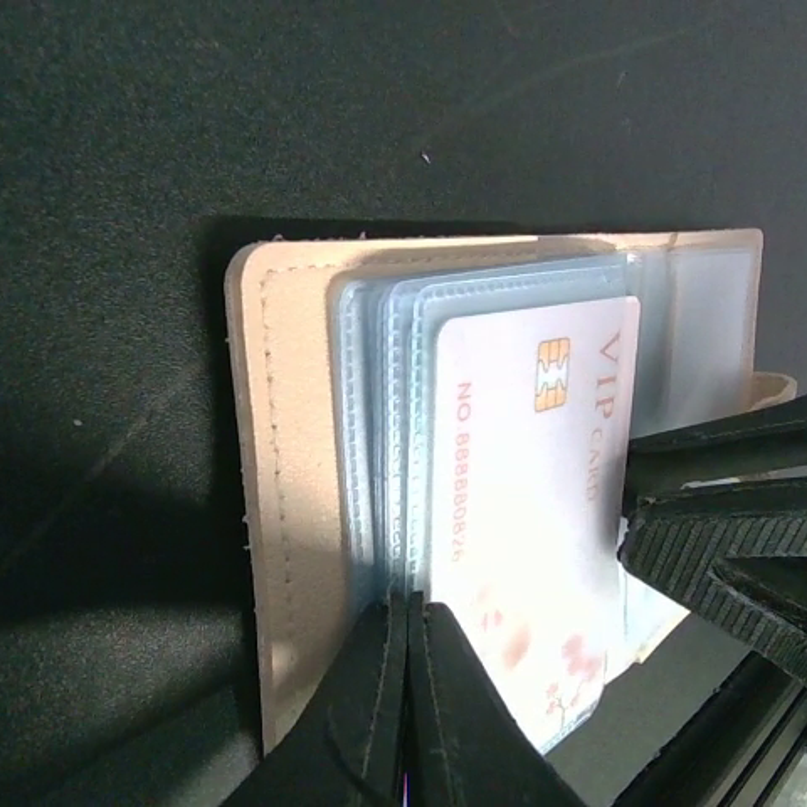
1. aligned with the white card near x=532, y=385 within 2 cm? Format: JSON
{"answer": false}
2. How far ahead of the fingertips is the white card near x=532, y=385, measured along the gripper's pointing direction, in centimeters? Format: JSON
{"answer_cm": 2.1}
